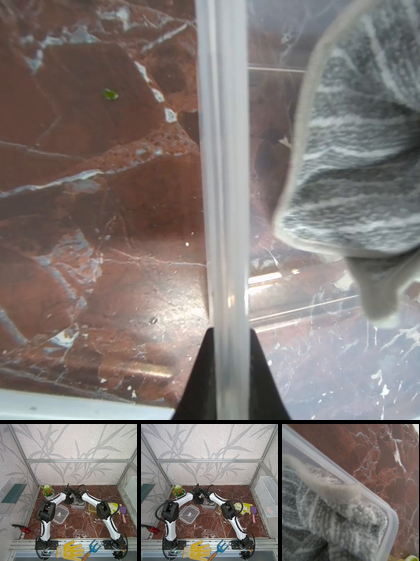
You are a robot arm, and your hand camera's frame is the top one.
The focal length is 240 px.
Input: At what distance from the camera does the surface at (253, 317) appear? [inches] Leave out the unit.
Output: 5.8
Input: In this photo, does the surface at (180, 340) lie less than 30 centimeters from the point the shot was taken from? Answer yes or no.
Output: yes
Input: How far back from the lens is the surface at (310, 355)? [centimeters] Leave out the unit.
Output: 16.5
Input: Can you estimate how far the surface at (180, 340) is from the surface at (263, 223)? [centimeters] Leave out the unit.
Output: 8.2
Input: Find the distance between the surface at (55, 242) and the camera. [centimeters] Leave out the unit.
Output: 12.1
